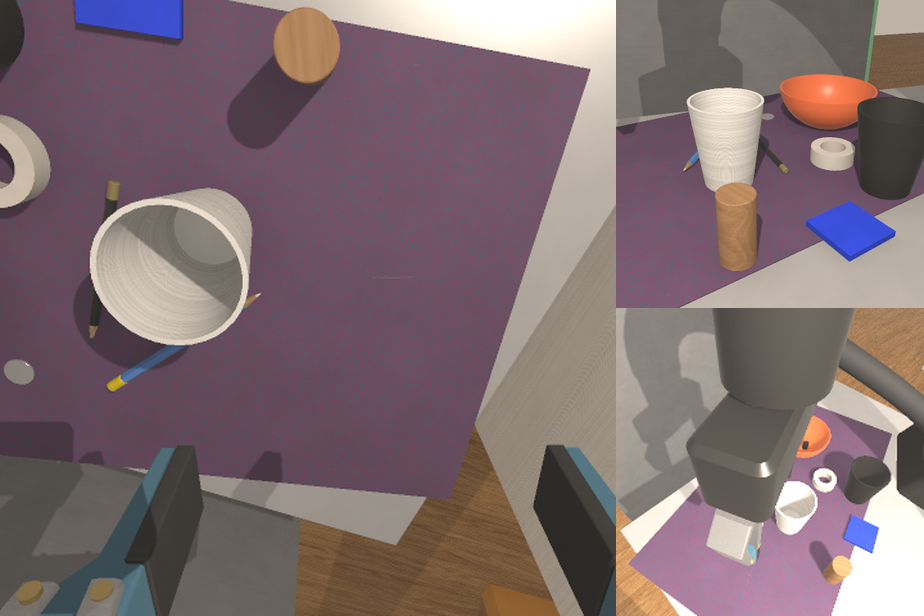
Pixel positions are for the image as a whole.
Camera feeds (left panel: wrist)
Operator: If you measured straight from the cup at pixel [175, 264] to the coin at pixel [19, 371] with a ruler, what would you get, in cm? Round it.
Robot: Roughly 17 cm.
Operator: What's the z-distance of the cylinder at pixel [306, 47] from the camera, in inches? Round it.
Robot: 9 in or so.
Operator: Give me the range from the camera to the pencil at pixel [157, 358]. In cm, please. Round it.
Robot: The pencil at pixel [157, 358] sits about 38 cm away.
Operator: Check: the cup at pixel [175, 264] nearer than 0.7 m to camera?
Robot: Yes.
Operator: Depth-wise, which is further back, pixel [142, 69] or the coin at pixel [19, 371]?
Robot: My answer is the coin at pixel [19, 371].
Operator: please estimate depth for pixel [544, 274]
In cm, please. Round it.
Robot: About 35 cm.
